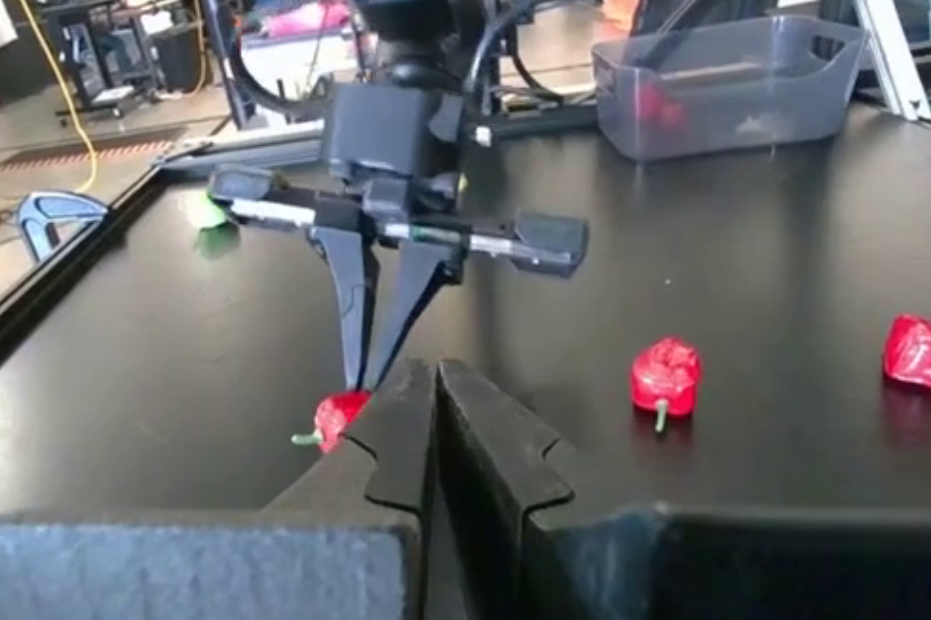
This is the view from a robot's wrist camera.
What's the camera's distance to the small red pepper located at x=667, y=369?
10.4 in.

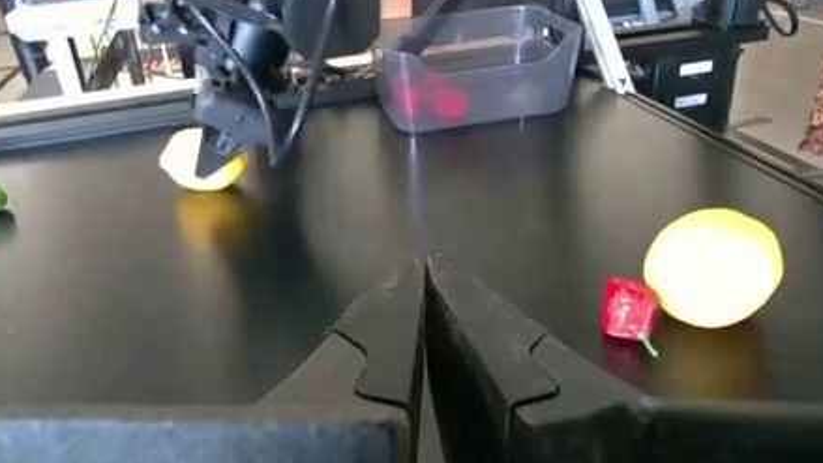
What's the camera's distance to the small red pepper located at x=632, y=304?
12.0 in.

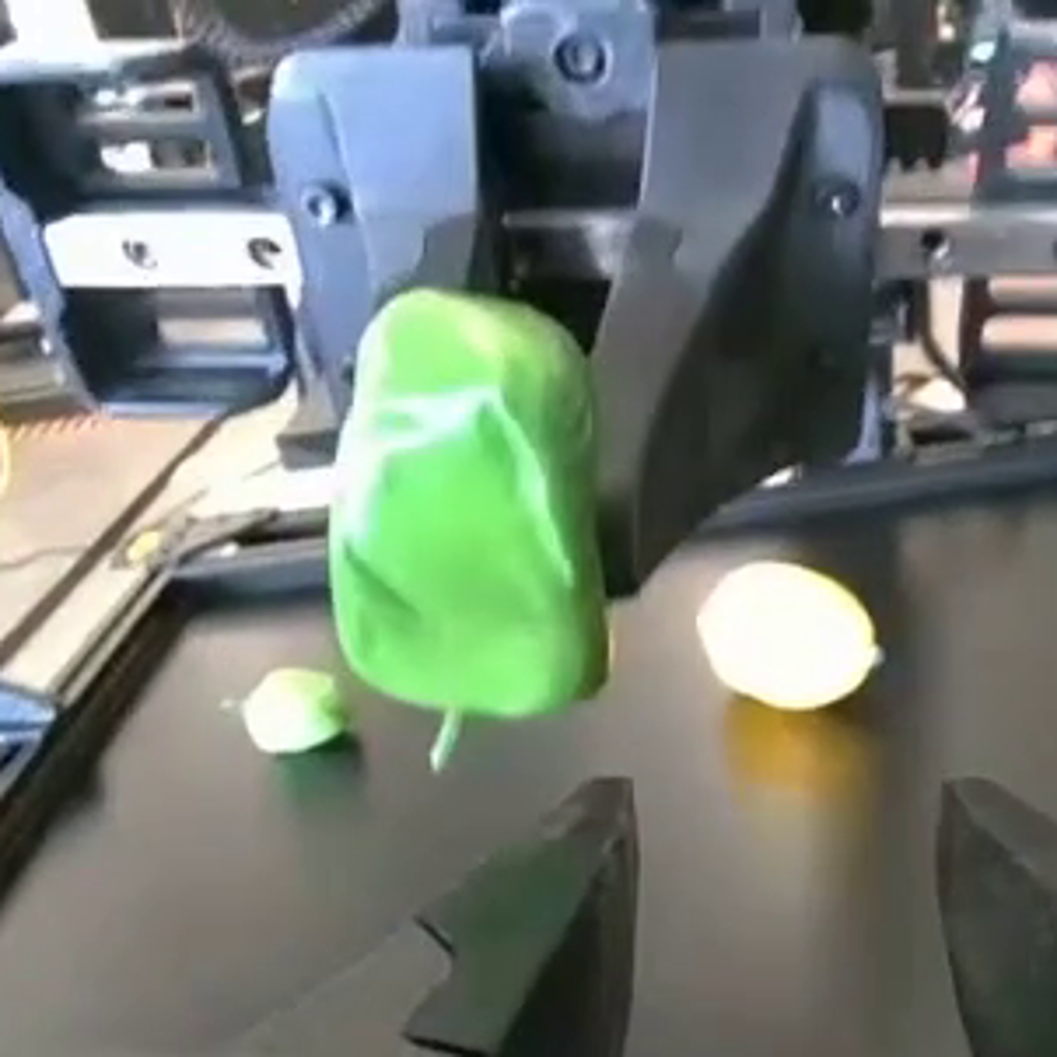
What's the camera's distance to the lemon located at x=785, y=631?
16.5 in.

